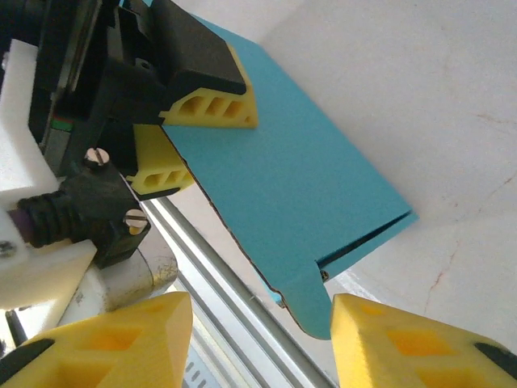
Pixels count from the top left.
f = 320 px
Input: From where this photo was taken, how far away is the paper box @ (299, 174)? Round it. Tell me briefly.
Output: About 16 centimetres from the camera.
Input: How far left or right of the fingertips is the paper box @ (299, 174)? Round it. Tell me briefly.
Output: 2 centimetres to the right, approximately.
